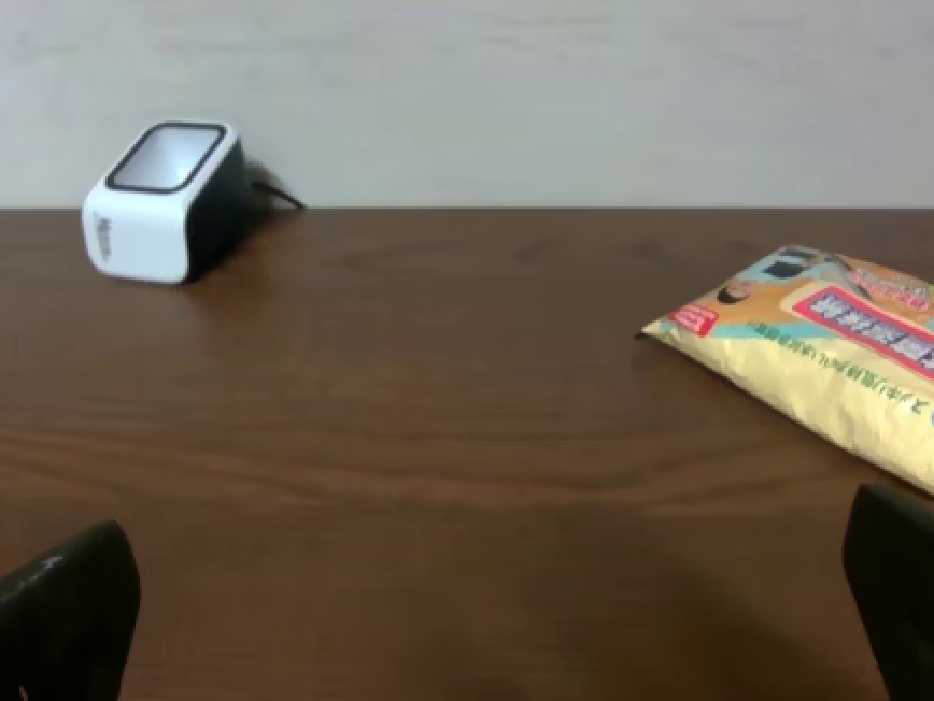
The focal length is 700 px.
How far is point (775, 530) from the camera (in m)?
0.307
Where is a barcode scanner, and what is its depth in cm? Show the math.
Pixel: (166, 201)
Opposite edges: (90, 262), (243, 155)
Size in the image = sqrt((243 - 90)^2 + (262 - 155)^2) = 187 px
Actual size: about 13.8 cm
Distance from the camera = focal length * actual size / size in the image = 700 * 13.8 / 187 = 51.7 cm
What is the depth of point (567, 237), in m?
0.563
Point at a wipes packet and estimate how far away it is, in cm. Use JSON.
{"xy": [907, 392], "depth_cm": 32.3}
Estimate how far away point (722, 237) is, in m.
0.555
